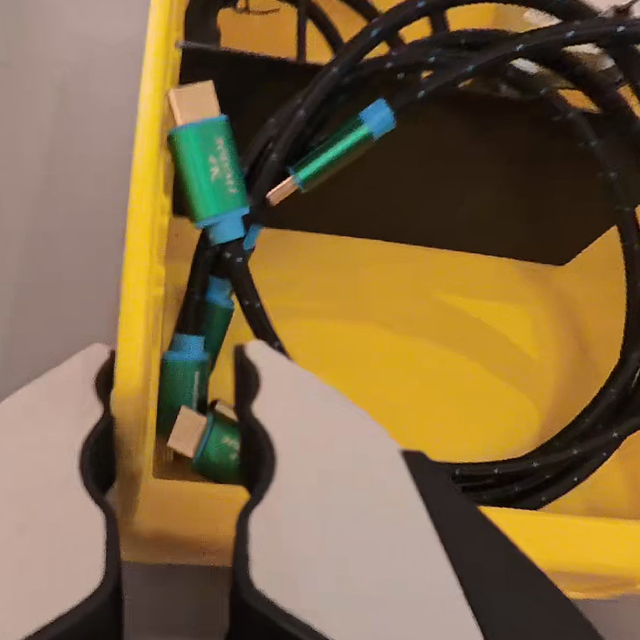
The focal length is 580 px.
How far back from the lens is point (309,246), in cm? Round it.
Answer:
26 cm
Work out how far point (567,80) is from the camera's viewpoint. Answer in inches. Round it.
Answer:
9 in
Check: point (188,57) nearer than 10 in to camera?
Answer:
Yes
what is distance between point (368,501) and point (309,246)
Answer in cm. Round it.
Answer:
19 cm
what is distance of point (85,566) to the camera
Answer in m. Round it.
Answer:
0.07 m
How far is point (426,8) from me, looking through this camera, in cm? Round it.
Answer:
19 cm
